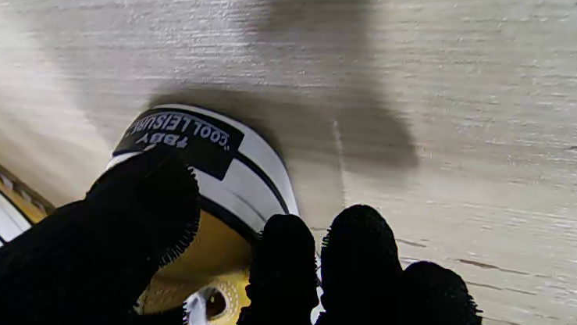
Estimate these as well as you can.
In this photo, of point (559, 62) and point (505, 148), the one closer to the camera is point (559, 62).
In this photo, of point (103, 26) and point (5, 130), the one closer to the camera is point (103, 26).
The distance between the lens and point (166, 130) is 132mm.
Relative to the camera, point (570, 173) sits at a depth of 126mm.
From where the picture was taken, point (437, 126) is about 123mm away.
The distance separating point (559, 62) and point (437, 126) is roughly 31mm.
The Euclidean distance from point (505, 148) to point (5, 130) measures 216mm.
